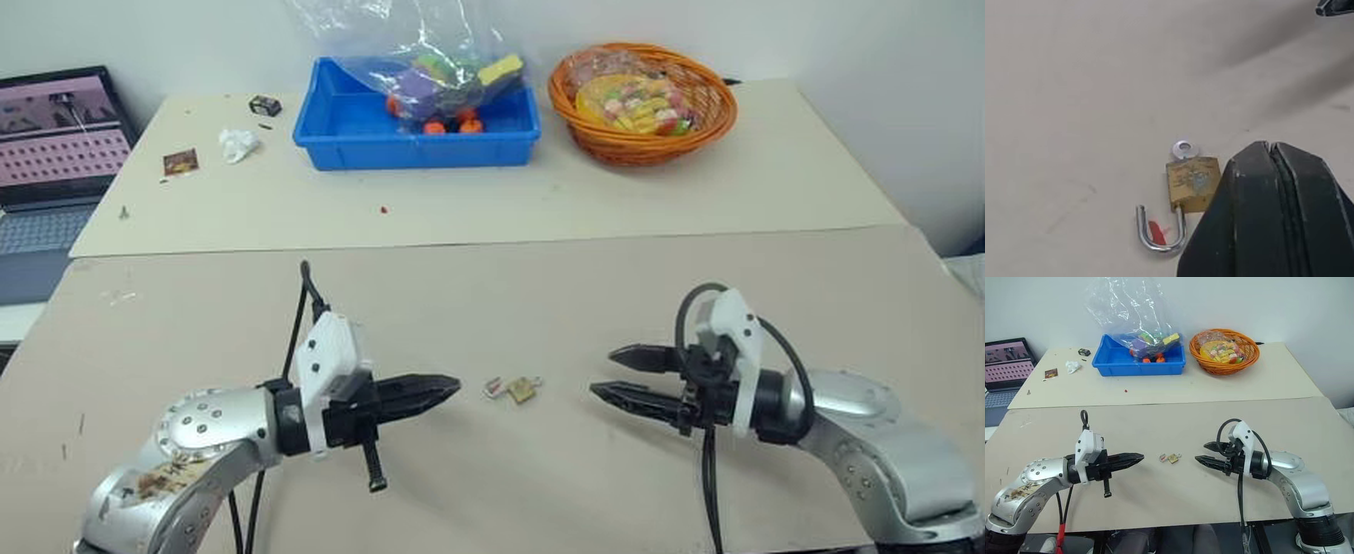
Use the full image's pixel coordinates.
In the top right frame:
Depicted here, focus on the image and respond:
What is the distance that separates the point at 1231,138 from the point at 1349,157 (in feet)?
0.179

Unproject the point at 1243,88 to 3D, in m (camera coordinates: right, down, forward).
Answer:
(0.038, -0.026, 0.256)

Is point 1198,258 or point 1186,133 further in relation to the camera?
point 1186,133

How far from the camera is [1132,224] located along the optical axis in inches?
7.74

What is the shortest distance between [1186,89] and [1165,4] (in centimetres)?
8.4

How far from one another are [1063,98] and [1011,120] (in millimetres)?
27

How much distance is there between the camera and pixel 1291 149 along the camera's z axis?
8.6 centimetres

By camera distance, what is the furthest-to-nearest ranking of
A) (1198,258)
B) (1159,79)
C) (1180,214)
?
1. (1159,79)
2. (1180,214)
3. (1198,258)

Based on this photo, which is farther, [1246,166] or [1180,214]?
[1180,214]

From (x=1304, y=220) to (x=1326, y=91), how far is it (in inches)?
7.90

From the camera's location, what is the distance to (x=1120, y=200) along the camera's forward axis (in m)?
0.205

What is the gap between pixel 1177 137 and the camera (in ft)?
0.758

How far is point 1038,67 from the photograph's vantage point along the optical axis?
0.872 feet

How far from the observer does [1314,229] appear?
0.214ft

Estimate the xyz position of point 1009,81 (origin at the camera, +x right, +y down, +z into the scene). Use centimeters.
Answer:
(-7.8, -2.8, 25.7)

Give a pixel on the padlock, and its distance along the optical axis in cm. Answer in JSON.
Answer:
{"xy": [1194, 186], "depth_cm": 20.5}

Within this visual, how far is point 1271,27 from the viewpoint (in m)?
0.295

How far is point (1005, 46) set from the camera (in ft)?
0.915
